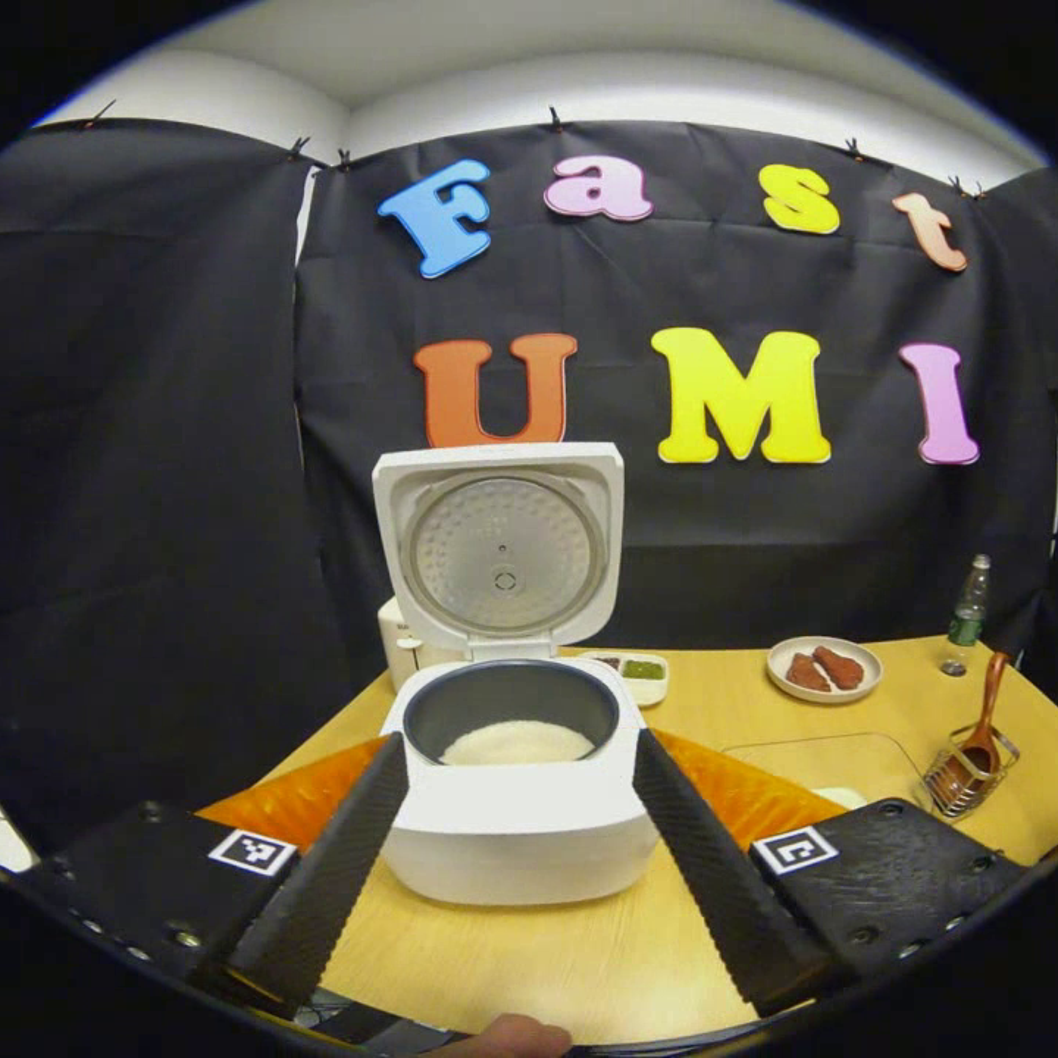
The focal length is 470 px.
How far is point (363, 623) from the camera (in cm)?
95.2
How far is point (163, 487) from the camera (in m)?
0.632
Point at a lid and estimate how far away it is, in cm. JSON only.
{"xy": [501, 512], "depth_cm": 42.0}
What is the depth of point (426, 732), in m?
0.379
